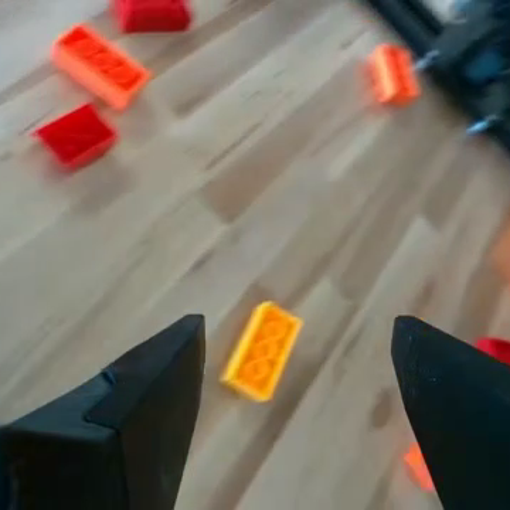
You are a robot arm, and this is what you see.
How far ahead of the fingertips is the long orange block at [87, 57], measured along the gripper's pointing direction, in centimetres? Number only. 27.9
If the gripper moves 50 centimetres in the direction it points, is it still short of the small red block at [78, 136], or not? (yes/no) No.
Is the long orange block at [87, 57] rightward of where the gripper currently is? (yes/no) No.
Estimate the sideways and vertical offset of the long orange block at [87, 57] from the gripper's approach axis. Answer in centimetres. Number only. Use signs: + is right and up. -14.6, 8.1
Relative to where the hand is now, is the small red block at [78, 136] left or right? left
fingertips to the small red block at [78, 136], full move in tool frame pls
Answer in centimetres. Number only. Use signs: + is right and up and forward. -14.2, 2.7, 23.3
